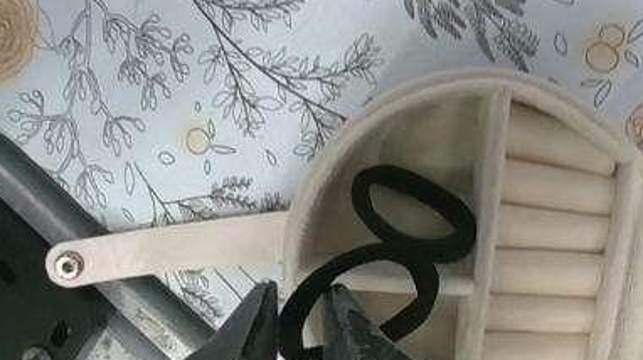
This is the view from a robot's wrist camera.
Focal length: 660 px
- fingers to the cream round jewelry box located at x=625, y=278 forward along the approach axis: 0.013 metres
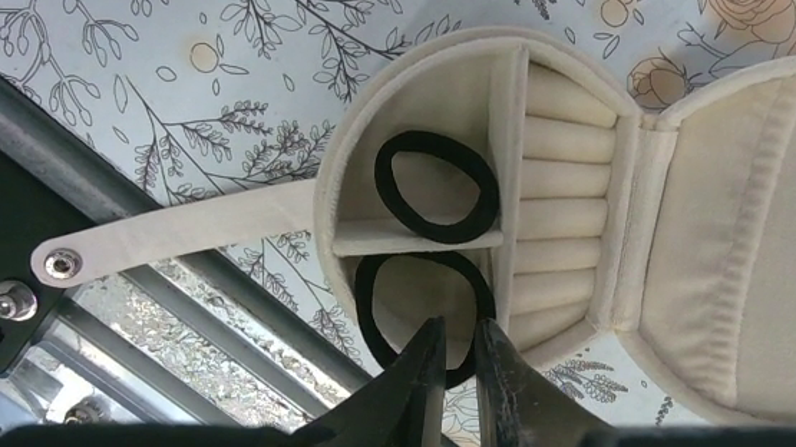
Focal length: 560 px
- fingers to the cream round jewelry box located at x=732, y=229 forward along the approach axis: 0.024 metres
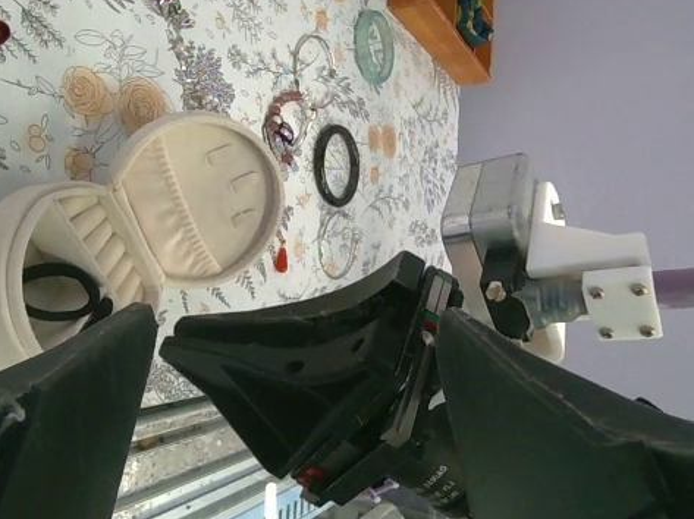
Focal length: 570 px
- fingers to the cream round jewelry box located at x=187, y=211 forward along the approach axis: 0.141 metres
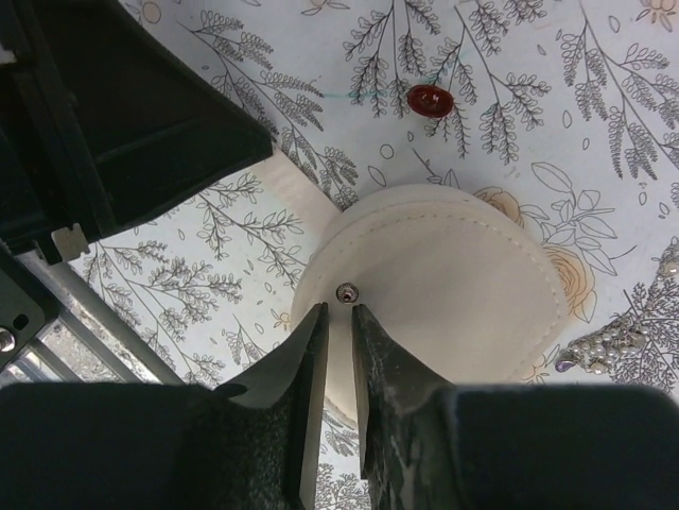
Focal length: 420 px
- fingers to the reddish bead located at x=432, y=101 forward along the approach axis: 0.075 metres
